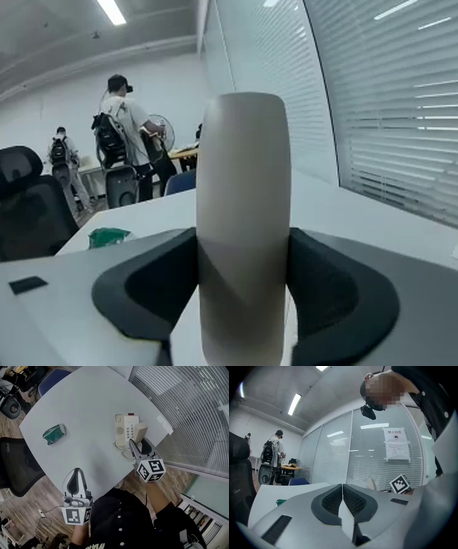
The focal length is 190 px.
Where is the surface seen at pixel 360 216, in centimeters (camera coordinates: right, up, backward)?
(32.2, -9.8, -41.1)

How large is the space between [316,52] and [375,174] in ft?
1.34

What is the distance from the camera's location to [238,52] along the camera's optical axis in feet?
3.60

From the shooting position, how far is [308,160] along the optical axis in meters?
0.75

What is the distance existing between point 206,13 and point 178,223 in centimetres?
231.7

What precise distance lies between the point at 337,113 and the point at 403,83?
0.24m

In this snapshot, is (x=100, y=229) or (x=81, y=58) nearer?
(x=100, y=229)

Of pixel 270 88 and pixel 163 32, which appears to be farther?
pixel 163 32

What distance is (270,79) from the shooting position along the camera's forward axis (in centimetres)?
82.2

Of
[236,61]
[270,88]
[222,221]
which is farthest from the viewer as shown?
[236,61]

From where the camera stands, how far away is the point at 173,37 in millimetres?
2809

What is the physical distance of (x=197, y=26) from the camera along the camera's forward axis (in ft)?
7.78

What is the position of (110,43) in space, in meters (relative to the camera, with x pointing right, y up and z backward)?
(-2.426, 2.599, -2.730)

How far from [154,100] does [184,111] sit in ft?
2.24

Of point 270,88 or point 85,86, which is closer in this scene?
point 270,88

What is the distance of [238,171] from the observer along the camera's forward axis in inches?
3.41

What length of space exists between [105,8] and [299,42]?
2700 mm

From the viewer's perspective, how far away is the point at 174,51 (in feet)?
10.75

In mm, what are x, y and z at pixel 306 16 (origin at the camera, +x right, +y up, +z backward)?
(242, 511, -406)

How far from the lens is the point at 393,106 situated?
0.30m

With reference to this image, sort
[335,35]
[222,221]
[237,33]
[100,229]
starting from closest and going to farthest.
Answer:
[222,221] → [335,35] → [100,229] → [237,33]

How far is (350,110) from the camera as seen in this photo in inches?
17.17

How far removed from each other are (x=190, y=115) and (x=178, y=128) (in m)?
0.38
